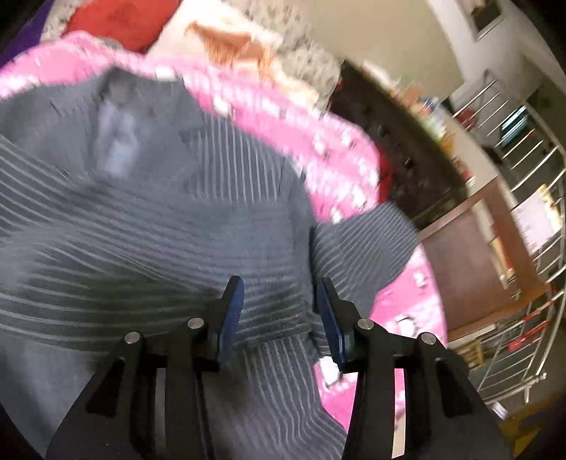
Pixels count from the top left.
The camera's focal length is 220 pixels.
| depth reading for the large grey ribbed cardigan at (184, 219) (cm) | 17.5 |
| depth reading for the spot at (427, 76) (cm) | 107.3 |
| depth reading for the pink penguin blanket at (318, 141) (cm) | 37.8 |
| depth reading for the spot at (413, 89) (cm) | 97.5 |
| depth reading for the spot at (304, 356) (cm) | 17.4 |
| depth reading for the spot at (153, 116) (cm) | 16.8 |
| distance camera to the spot at (468, 237) (cm) | 47.2 |
